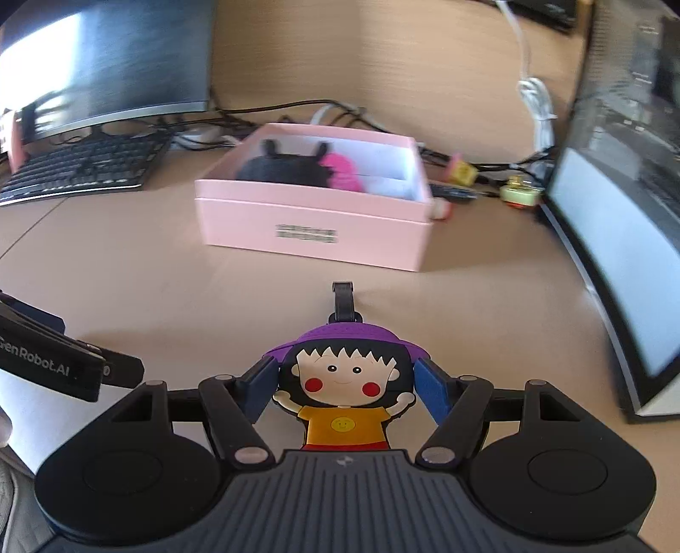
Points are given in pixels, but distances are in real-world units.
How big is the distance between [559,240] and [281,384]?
15.78 inches

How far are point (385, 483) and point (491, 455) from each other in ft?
0.074

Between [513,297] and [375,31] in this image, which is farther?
[375,31]

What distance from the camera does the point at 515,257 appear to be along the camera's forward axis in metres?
0.309

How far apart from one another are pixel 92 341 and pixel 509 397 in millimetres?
261

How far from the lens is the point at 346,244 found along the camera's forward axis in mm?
259

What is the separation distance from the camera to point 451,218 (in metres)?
0.350

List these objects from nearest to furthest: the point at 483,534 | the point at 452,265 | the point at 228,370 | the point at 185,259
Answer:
the point at 483,534
the point at 228,370
the point at 185,259
the point at 452,265

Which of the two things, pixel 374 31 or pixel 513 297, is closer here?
pixel 513 297

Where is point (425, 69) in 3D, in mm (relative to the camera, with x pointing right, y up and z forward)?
(115, 321, 372)

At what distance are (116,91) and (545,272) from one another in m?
0.648

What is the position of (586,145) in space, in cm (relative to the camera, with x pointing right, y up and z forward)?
(33.3, 20.2, 31.3)

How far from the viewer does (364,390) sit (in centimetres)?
13.3

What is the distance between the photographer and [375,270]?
0.883 feet

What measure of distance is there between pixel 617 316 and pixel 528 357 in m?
0.109

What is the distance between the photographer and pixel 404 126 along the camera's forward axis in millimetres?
438

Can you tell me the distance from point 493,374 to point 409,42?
0.440 m

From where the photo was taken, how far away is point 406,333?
223 mm

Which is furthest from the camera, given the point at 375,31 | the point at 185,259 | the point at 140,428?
the point at 375,31

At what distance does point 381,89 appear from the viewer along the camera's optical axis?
40.7 cm

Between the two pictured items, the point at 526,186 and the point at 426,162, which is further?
the point at 426,162

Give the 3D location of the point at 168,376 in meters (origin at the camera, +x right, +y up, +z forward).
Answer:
(-0.115, -0.055, 0.177)

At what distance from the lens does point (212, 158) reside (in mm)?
424
